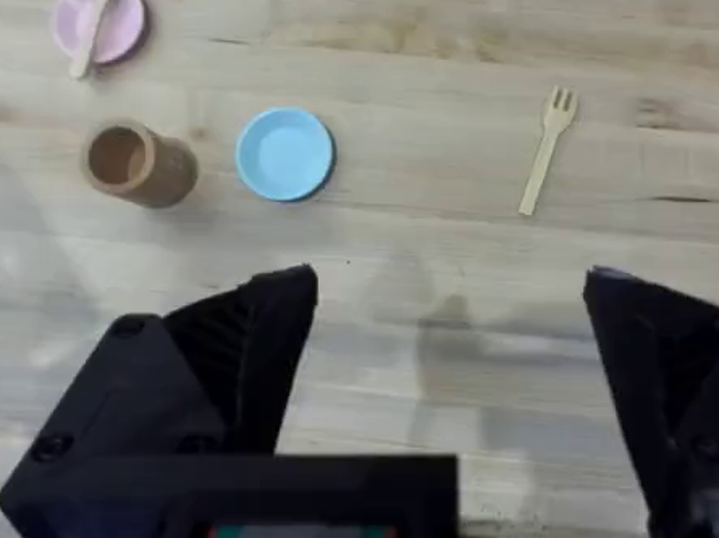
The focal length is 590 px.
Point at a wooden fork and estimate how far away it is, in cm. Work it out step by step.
Pixel: (546, 149)
Edges: (533, 213), (565, 89)
Apparent span = sqrt((565 - 533)^2 + (213 - 89)^2) = 128 px
Physical span ≈ 10.7 cm
Depth = focal length * physical span / apparent span = 590 * 10.7 / 128 = 49.3 cm
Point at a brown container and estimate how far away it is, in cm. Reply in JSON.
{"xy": [131, 162], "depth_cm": 47.0}
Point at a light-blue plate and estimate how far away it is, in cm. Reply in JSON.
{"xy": [283, 154], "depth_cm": 48.8}
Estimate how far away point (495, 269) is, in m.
0.47
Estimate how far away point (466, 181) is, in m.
0.48
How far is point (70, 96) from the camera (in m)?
0.50
